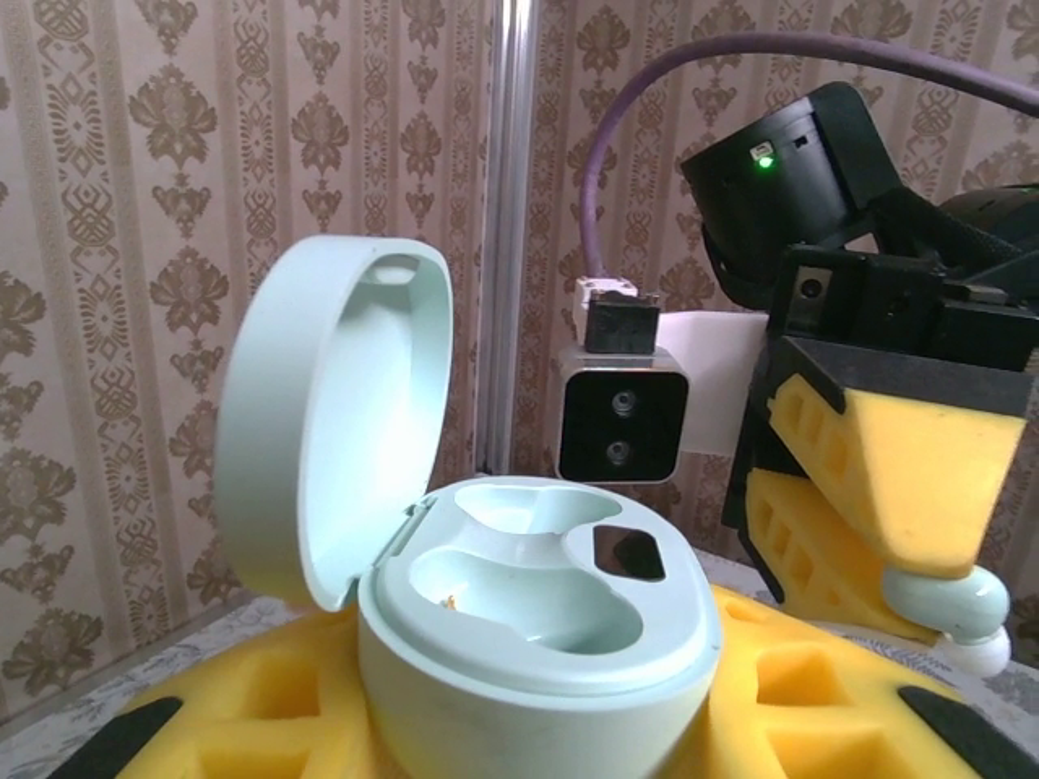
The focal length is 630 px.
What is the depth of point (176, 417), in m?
0.545
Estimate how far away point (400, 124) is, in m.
0.684
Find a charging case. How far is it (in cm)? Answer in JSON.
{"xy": [517, 661], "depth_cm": 5.4}
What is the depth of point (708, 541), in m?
0.808
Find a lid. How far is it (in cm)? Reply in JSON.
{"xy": [333, 401], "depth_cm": 8.0}
